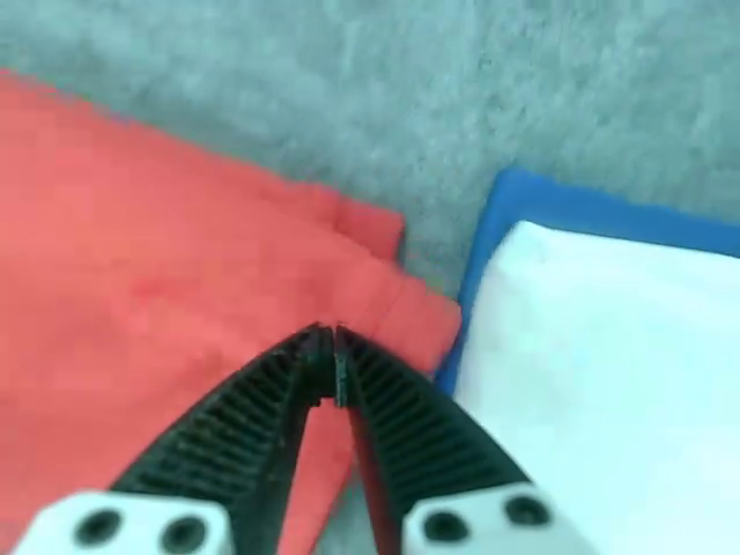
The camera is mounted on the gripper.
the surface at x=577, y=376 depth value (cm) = 12.9
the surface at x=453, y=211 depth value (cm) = 14.5
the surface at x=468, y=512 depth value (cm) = 7.6
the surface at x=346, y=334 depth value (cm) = 12.8
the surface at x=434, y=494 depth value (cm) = 8.3
